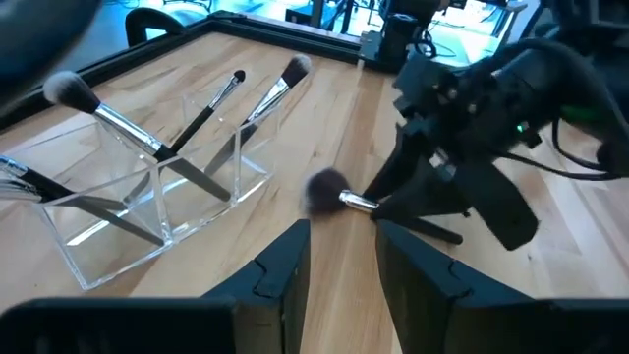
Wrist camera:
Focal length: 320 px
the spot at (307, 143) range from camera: 0.380 m
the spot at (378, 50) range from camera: 0.599 m
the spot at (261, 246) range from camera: 0.257 m
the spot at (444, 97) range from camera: 0.224 m
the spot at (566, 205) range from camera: 0.363 m
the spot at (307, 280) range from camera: 0.094 m
